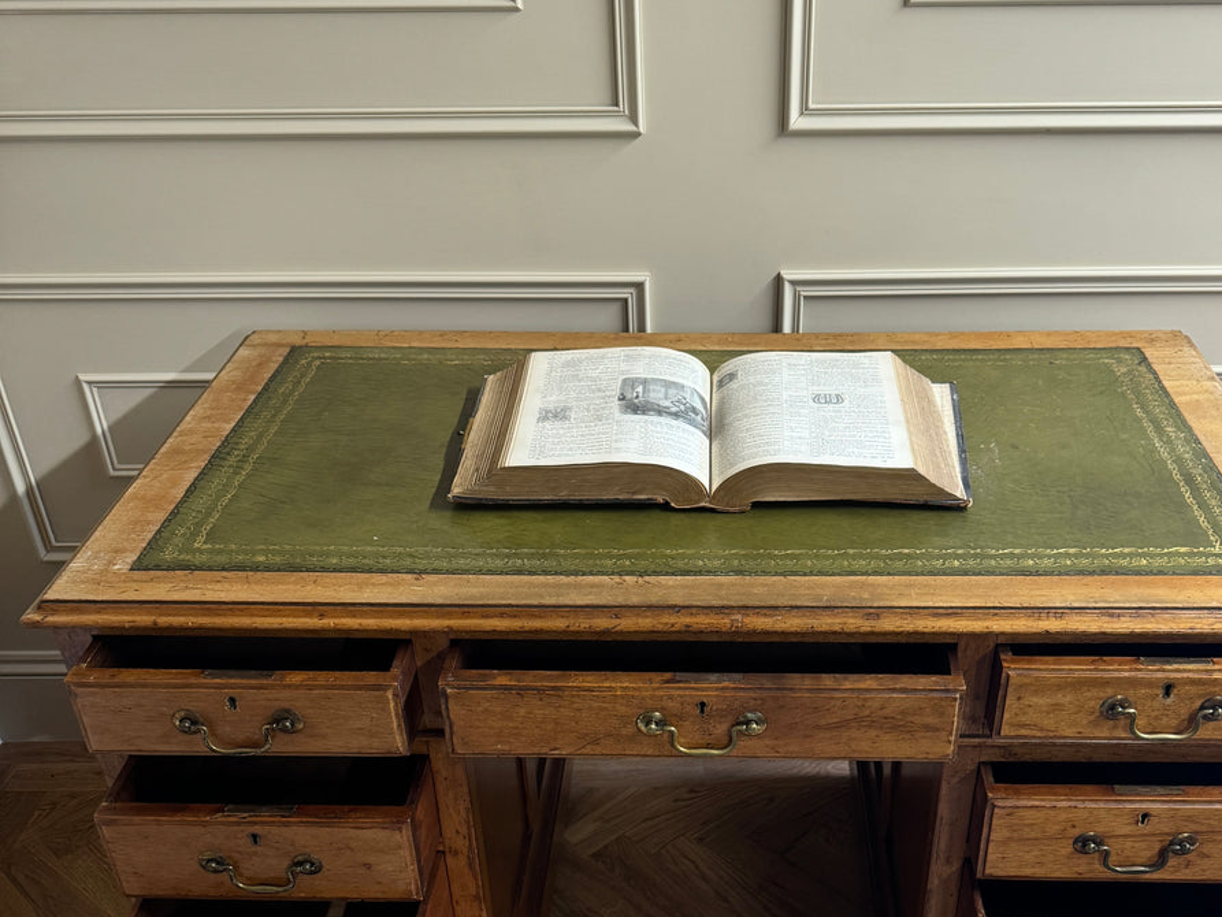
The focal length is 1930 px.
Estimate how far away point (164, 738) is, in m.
1.903
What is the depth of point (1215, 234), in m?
2.428
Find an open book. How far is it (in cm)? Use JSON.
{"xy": [713, 430], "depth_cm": 210.2}
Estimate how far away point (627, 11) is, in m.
2.260
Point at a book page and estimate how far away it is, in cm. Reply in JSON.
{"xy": [615, 409], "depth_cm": 207.7}
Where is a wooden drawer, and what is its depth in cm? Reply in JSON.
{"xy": [704, 702], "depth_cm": 188.1}
